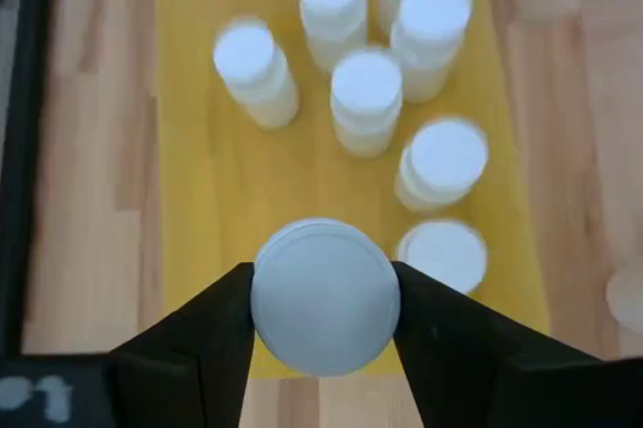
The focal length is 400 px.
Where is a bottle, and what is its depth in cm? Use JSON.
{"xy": [250, 60], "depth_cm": 21.8}
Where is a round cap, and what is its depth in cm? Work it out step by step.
Pixel: (326, 294)
Opposite edges: (325, 220), (325, 374)
Span in the image = 374 - 220 = 154 px
Real span: about 3.6 cm
Depth = focal length * real span / span in the image = 400 * 3.6 / 154 = 9.4 cm
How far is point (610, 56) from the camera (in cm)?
24.9
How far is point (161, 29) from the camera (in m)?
0.315
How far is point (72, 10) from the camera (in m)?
0.342
